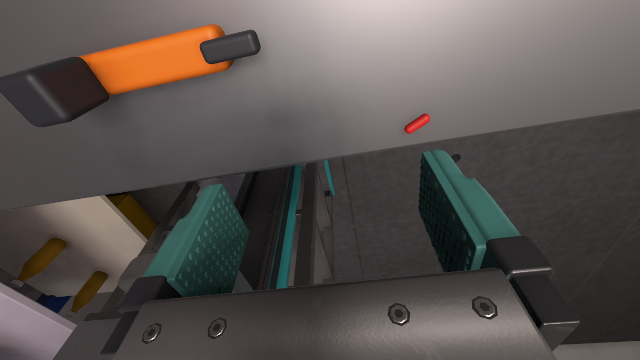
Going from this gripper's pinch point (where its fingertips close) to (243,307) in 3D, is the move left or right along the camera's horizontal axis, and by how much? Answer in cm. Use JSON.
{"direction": "left", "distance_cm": 2.2}

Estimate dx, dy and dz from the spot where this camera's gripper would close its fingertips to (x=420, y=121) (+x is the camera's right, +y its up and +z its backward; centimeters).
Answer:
(13.1, 8.6, -20.6)

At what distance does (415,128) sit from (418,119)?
12 millimetres

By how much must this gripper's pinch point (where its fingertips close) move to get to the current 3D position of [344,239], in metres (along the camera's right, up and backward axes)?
(0.175, -0.420, -1.703)

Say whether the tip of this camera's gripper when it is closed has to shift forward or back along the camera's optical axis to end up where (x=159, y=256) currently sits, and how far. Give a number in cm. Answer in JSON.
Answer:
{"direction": "back", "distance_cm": 3.7}

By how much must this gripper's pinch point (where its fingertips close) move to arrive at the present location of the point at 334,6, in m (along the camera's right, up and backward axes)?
(0.013, 0.193, -0.139)

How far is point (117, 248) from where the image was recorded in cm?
123.3

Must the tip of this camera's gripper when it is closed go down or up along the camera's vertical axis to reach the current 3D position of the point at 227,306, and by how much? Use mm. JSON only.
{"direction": "down", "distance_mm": 24}

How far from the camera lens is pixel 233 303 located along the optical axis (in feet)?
0.217

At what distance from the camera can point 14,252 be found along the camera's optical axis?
4.162 feet

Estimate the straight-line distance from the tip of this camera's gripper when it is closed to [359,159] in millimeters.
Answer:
1298

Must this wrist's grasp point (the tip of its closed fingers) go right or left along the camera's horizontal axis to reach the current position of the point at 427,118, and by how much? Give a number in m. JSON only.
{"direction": "right", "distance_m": 0.139}

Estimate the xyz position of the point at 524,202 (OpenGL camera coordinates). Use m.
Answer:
(1.271, -0.140, -1.581)

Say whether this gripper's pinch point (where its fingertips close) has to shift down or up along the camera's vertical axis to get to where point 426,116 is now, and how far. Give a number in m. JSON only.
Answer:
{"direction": "up", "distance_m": 0.092}

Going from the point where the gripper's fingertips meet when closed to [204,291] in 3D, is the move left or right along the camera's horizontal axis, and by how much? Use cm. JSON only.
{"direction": "left", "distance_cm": 4.8}

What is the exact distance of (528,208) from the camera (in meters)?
1.612

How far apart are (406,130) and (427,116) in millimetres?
31

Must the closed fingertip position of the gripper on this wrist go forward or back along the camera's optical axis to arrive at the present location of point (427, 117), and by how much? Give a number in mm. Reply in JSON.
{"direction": "forward", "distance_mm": 202}

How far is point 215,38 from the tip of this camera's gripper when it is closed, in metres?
0.227
